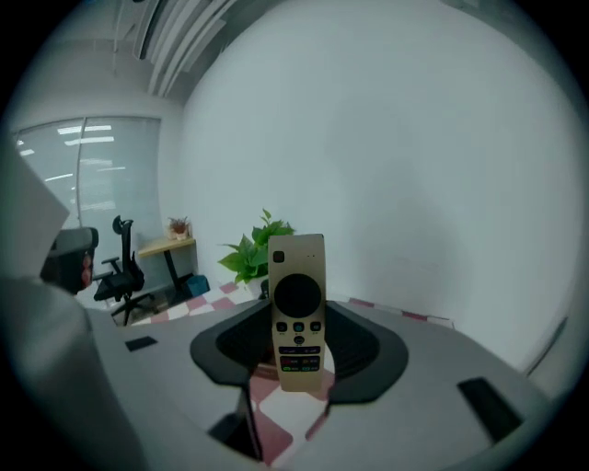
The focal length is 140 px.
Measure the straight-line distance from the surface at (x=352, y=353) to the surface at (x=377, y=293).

That's roughly 16.0 in.

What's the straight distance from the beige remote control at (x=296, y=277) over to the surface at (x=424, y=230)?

Straight line: 14.8 in.

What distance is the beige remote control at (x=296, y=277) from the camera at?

Its depth is about 4.2 in.

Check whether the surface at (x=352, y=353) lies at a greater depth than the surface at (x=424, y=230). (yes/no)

no

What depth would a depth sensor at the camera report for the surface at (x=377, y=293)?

I'd estimate 15.4 in.

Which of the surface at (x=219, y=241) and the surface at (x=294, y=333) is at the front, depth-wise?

The surface at (x=294, y=333) is nearer.

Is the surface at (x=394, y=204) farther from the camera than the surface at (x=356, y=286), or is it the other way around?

It's the surface at (x=356, y=286).

